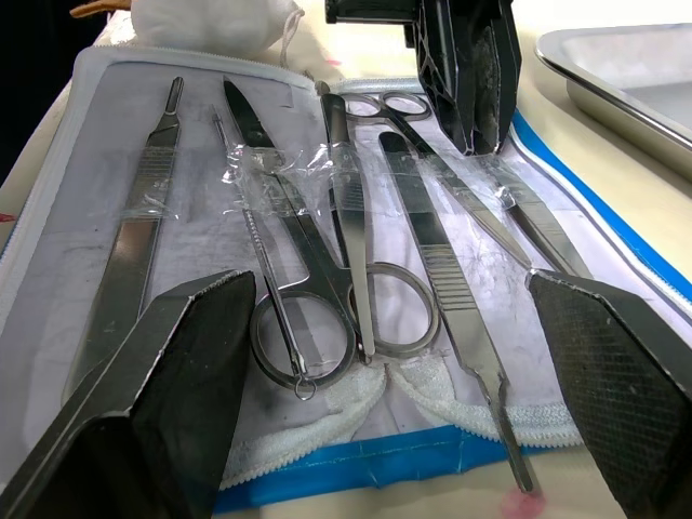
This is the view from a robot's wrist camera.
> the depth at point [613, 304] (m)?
Around 0.071 meters.
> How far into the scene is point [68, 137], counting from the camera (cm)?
The depth is 13.2 centimeters.
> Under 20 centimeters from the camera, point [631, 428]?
Yep.
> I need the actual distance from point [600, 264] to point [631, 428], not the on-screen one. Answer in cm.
About 7.6 centimeters apart.
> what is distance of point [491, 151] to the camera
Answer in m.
Close to 0.165 meters.
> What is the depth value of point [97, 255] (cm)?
Looks like 10.8 centimeters.
